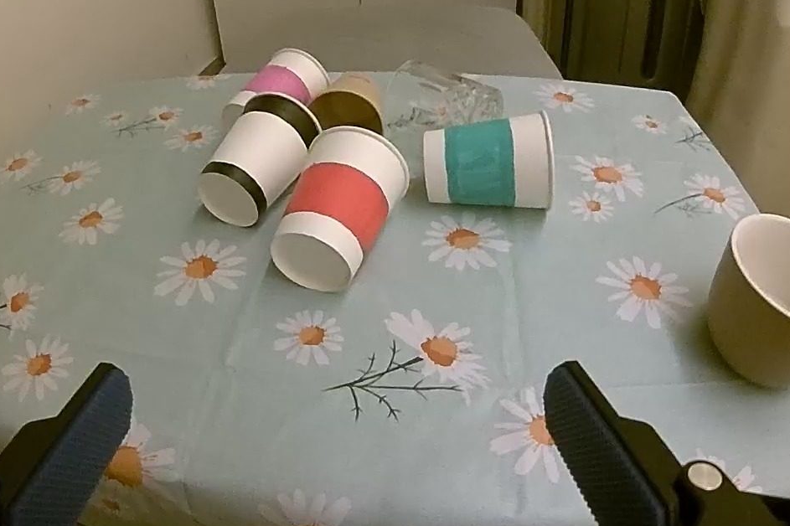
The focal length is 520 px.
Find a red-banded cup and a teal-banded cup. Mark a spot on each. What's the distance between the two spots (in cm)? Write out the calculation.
Red-banded cup: at (356, 176), depth ~ 31.9 cm
Teal-banded cup: at (500, 161), depth ~ 33.7 cm
Offset across the image ~ 10.1 cm
Depth offset = 33.7 - 31.9 = 1.8 cm
Total distance = sqrt(offset across the image**2 + depth offset**2) = sqrt(10.1**2 + 1.8**2) = 10.3 cm
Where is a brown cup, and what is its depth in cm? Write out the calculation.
Location: (351, 100)
Opposite edges: (315, 98), (380, 104)
Size in the image = sqrt((380 - 315)**2 + (104 - 98)**2) = 65 px
True size ~ 5.3 cm
Distance from the camera = focal length * true size / size in the image = 520 * 5.3 / 65 = 42.4 cm
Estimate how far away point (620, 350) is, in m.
0.26
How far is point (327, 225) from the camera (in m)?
0.30
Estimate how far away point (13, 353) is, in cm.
30.0
